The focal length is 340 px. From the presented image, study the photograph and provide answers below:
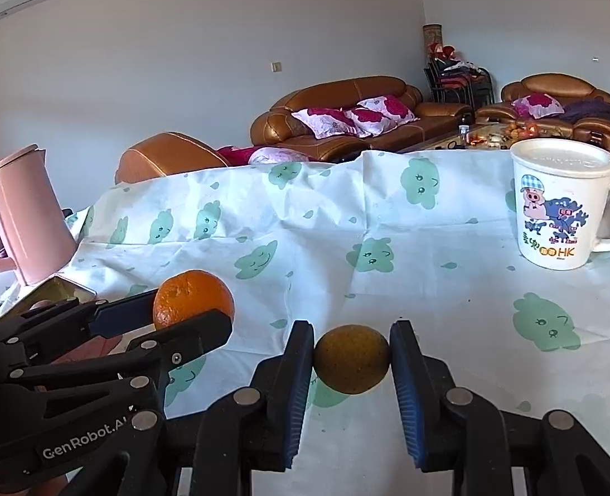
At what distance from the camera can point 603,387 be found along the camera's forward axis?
130mm

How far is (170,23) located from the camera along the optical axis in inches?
83.81

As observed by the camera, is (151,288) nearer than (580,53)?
Yes

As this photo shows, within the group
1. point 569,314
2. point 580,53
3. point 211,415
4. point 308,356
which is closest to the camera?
point 211,415

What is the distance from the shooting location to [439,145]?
1789 millimetres

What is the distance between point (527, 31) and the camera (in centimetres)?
280.0

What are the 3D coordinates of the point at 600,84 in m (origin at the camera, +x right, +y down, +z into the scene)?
(3.205, -1.844, 2.388)

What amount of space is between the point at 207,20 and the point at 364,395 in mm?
3001

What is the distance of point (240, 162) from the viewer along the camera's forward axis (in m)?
1.633

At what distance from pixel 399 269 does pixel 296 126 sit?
8.158 feet

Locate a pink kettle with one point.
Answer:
(30, 216)

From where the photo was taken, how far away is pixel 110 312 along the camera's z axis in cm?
16.6

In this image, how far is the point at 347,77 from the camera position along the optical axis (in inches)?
129.10

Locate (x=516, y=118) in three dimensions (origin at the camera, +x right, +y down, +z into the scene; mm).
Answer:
(1957, -1232, 2605)

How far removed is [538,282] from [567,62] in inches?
165.65

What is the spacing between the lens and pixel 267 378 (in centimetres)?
8.8

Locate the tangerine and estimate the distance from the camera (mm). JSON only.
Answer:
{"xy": [193, 298], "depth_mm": 167}

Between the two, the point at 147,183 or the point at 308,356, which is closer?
the point at 308,356

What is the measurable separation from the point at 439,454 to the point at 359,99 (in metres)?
3.341
